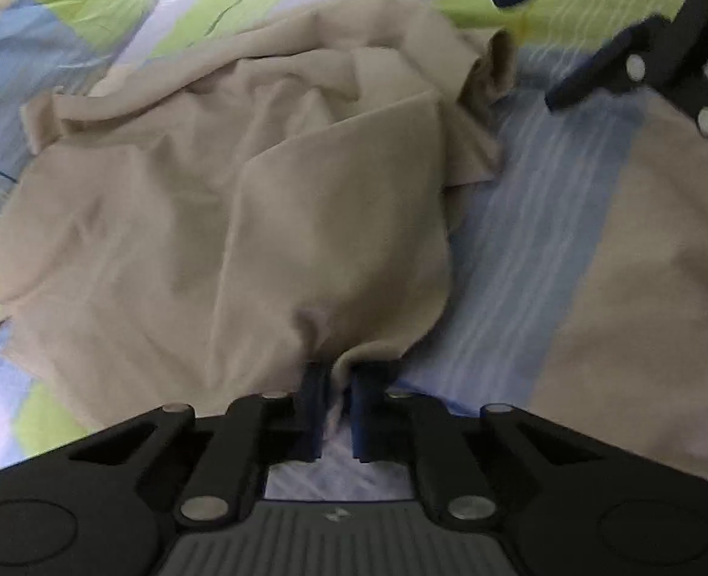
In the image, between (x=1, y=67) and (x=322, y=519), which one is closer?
(x=322, y=519)

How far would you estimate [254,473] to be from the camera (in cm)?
7.4

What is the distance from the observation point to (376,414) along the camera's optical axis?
0.337 ft

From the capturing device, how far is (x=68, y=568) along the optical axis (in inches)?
1.70

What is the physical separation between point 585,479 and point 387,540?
0.04 m

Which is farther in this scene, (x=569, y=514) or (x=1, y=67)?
(x=1, y=67)

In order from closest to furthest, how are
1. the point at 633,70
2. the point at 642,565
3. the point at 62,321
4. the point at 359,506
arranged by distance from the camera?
the point at 642,565
the point at 359,506
the point at 633,70
the point at 62,321

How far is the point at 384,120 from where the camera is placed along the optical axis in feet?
0.51

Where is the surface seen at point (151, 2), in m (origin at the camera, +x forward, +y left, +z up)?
(0.433, 0.245, 0.345)

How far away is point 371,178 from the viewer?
15.4cm

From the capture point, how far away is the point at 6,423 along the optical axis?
22.7 cm

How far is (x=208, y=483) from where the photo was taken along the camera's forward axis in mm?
68

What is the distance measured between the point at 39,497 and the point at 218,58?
0.837 feet

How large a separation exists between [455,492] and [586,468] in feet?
0.08

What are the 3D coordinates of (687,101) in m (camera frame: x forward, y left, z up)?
(0.109, -0.109, 0.059)

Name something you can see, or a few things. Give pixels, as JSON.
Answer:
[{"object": "crumpled beige garment", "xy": [231, 189]}]

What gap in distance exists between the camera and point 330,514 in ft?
0.21
